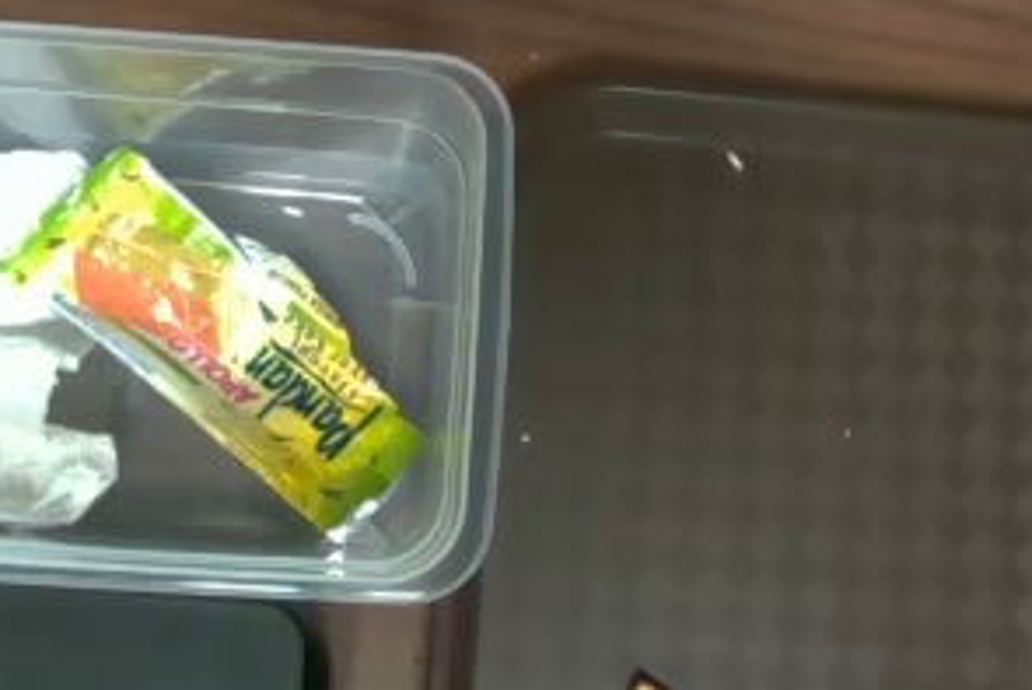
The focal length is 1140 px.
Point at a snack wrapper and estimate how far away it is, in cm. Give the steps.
Position in the image: (190, 299)
Opposite edges: (63, 199), (400, 472)
Size in the image = sqrt((400 - 63)^2 + (472 - 199)^2) = 434 px
Actual size: about 13.2 cm
Distance from the camera = focal length * actual size / size in the image = 1140 * 13.2 / 434 = 34.7 cm
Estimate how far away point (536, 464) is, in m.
0.368
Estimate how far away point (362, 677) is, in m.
0.358
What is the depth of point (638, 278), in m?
0.377
